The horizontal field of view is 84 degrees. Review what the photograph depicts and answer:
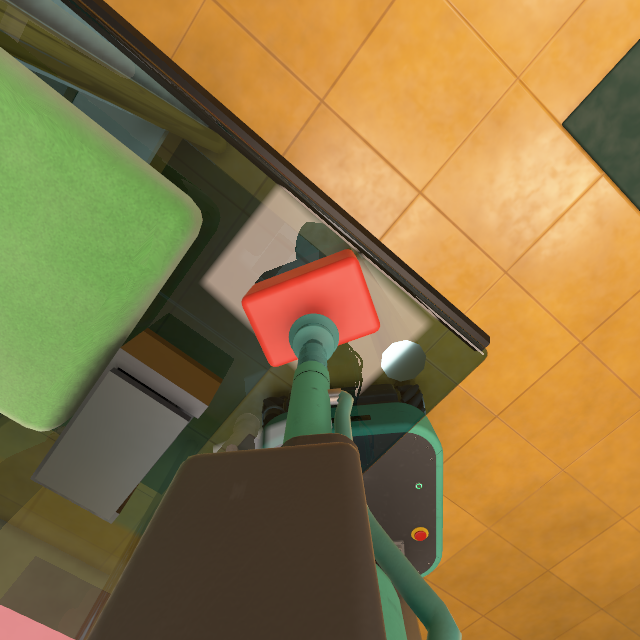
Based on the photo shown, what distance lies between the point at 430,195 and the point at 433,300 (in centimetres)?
73.2

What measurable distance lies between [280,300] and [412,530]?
0.985m

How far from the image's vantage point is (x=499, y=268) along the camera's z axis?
39.94 inches

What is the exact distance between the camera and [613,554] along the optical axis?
135.8 centimetres

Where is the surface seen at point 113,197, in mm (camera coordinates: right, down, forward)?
(-134, -79, 231)

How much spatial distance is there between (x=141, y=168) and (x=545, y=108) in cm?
103.3

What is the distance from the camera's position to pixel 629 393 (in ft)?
3.734

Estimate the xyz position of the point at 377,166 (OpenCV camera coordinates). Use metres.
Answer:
(0.151, -0.402, 0.932)

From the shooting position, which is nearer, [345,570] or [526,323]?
[345,570]

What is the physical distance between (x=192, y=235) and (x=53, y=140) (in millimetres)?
96

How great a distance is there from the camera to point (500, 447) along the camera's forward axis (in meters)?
1.208

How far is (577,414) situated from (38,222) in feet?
4.710

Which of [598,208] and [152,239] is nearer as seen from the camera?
[152,239]

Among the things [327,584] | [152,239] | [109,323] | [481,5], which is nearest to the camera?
[327,584]

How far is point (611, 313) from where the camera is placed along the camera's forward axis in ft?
3.459

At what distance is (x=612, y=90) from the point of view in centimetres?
86.7

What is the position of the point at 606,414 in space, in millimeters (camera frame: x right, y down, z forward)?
(937, 309, 1163)

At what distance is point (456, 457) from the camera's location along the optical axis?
1222 mm

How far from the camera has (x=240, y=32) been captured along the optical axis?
33.16 inches

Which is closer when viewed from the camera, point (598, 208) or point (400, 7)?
point (400, 7)

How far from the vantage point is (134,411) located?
277mm

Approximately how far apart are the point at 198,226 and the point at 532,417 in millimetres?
1264

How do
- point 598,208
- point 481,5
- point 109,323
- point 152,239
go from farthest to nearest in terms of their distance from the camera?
point 598,208 > point 481,5 > point 109,323 > point 152,239
